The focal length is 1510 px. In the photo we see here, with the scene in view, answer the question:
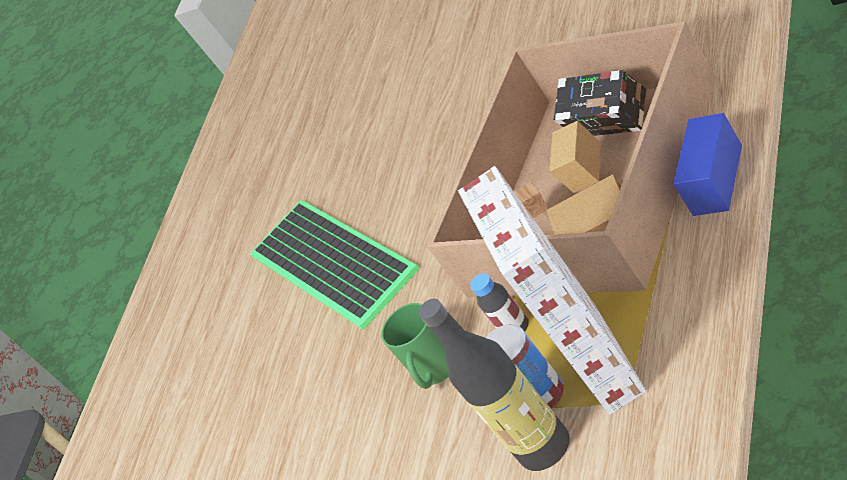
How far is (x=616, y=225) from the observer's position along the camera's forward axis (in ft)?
6.59

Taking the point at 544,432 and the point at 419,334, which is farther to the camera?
the point at 419,334

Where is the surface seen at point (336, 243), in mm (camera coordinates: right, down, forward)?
(-143, 6, 2469)

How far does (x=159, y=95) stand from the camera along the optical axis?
185.99 inches

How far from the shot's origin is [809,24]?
11.022 ft

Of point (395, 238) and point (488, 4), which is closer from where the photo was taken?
point (395, 238)

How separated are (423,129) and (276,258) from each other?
0.33 metres

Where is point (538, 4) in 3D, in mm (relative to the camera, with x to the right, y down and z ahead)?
(202, -412, 2644)

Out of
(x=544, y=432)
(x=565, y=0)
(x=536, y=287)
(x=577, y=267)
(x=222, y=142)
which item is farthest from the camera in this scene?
(x=222, y=142)

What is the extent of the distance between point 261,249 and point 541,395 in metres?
0.75

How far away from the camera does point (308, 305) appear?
7.969 feet

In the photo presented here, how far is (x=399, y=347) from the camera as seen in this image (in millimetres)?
2104

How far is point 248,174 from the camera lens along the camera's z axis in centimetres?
277.6

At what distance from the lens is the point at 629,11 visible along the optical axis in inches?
98.17

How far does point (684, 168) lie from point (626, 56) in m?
0.29

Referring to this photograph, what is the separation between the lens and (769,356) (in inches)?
110.83

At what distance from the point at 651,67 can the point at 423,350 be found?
1.868 feet
